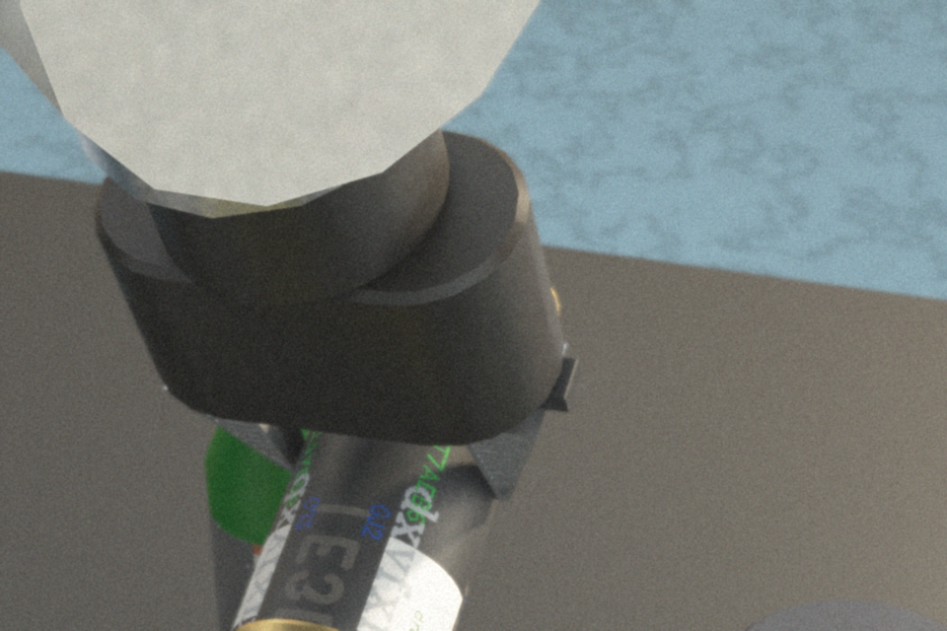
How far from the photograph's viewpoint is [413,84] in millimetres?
480

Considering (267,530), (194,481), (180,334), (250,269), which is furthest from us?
(194,481)

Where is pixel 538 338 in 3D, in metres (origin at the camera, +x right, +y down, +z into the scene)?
(0.015, 0.005, 0.588)

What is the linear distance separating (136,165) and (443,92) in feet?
0.207

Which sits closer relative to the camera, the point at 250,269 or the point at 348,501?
the point at 250,269

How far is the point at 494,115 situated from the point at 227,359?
2.216m

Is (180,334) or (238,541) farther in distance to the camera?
(238,541)

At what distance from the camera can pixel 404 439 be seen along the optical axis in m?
0.600

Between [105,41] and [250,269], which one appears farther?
[250,269]

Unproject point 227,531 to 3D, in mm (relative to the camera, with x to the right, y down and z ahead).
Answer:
(-75, 66, 773)

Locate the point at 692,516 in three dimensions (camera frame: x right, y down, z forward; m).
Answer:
(0.080, 0.073, 0.926)

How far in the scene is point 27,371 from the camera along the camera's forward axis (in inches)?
39.65

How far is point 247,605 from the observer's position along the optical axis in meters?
0.625

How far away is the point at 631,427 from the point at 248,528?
24.3cm

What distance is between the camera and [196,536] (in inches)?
36.16

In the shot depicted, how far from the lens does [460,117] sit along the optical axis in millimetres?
2793

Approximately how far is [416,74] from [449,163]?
10.1 centimetres

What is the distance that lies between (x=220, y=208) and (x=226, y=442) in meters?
0.251

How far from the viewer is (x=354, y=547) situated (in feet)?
2.037

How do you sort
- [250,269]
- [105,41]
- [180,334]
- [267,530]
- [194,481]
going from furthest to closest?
1. [194,481]
2. [267,530]
3. [180,334]
4. [250,269]
5. [105,41]

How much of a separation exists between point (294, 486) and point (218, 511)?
0.133m

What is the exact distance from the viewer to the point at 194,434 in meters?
0.971

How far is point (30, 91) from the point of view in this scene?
2.854 m
